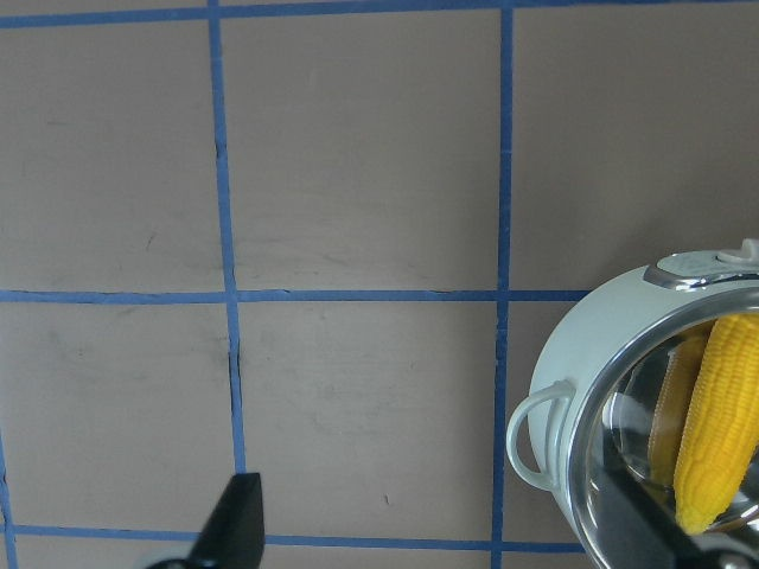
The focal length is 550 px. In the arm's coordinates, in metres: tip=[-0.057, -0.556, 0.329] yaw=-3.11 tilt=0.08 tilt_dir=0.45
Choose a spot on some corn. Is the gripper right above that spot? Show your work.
Corn: pixel (720, 433)
Spot straight below the gripper: (424, 300)
Gap right in the image ≈ 0.210 m
Gap up in the image ≈ -0.080 m
Image right, in the arm's axes = (cos(yaw), sin(yaw)) = (cos(-3.11), sin(-3.11)) = (-1.000, -0.032)
Image up, in the arm's axes = (-sin(yaw), cos(yaw)) = (0.032, -1.000)
Move = gap right · image right + gap up · image up = 0.210 · (-1.000, -0.032) + (-0.080) · (0.032, -1.000) = (-0.213, 0.073) m
New position = tip + move = (-0.057, -0.556) + (-0.213, 0.073) = (-0.270, -0.483) m
Length of the move = √((-0.213)² + 0.073²) = 0.225 m
Lined up (within 0.02 m)? 0.225 ≥ 0.02, so no
